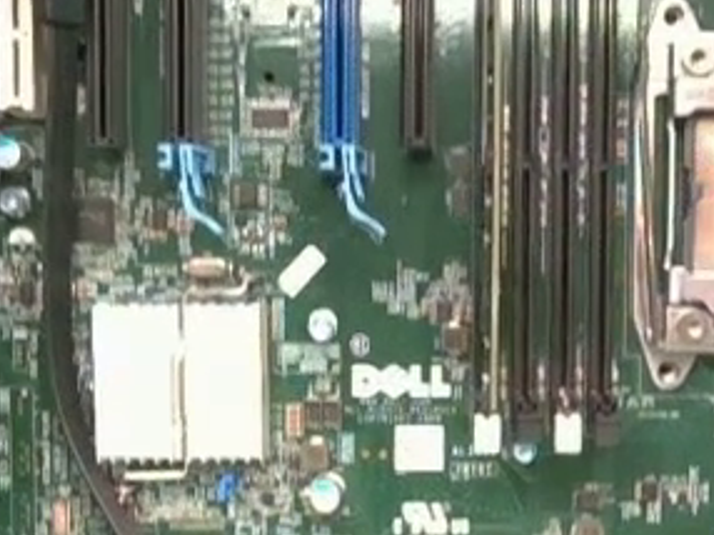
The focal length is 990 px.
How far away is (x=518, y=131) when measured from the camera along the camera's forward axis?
0.852ft

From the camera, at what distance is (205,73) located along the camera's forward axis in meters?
0.269

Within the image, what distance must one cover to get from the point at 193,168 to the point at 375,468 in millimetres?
92

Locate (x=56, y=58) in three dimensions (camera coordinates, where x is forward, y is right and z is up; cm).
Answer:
(25.6, -7.4, 5.1)

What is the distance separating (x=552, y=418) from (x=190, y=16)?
0.460ft

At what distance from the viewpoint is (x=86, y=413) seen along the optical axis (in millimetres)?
268

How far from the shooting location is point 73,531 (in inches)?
10.65

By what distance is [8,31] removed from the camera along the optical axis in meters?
0.259

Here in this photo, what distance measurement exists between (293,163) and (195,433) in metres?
0.076

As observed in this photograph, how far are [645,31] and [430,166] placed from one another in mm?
67

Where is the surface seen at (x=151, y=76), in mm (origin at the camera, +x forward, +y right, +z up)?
(270, -54, 50)

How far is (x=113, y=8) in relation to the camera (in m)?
0.266

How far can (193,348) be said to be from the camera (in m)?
0.261

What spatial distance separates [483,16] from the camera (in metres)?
0.262
